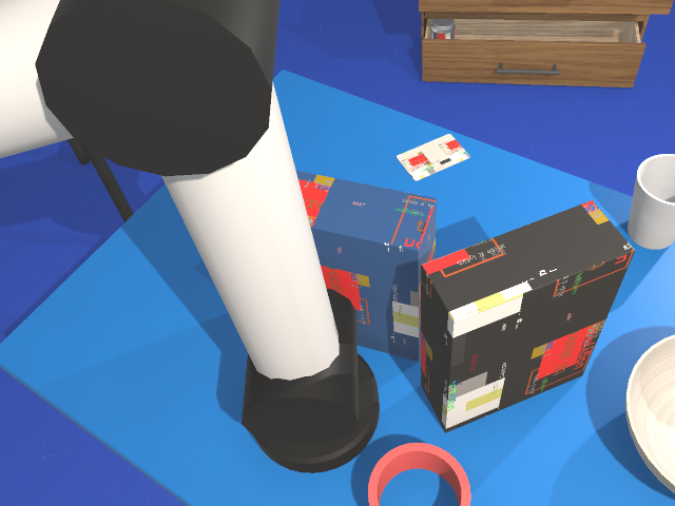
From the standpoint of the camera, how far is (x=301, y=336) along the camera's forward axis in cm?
52.9

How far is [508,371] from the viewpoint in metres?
0.631

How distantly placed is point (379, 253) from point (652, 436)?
12.87 inches

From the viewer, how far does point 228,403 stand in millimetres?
736

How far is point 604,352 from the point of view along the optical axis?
2.391ft

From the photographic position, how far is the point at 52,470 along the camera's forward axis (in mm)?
1345

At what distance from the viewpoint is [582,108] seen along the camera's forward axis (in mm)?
1807

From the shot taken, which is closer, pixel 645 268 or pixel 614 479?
pixel 614 479

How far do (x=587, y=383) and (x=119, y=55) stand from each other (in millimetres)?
592

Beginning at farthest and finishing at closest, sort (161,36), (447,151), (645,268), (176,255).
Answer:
(447,151)
(176,255)
(645,268)
(161,36)

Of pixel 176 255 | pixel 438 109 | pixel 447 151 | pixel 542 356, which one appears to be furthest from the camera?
pixel 438 109

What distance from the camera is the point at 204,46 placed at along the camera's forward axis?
0.288 metres

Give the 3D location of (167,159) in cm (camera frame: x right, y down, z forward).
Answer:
(-8.6, -4.7, 34.2)

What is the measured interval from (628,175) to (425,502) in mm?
1252

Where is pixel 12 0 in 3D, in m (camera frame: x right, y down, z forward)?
(-0.163, -0.127, 0.341)

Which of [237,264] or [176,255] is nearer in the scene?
[237,264]

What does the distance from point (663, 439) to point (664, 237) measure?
23.6 centimetres

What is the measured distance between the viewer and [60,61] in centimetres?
29.4

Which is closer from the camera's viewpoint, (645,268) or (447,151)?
(645,268)

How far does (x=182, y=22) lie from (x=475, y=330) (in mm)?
351

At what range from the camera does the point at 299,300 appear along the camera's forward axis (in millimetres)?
496

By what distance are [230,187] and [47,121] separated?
0.330 feet

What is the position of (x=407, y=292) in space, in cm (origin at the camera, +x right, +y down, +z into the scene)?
(6.6, 3.7, 64.0)
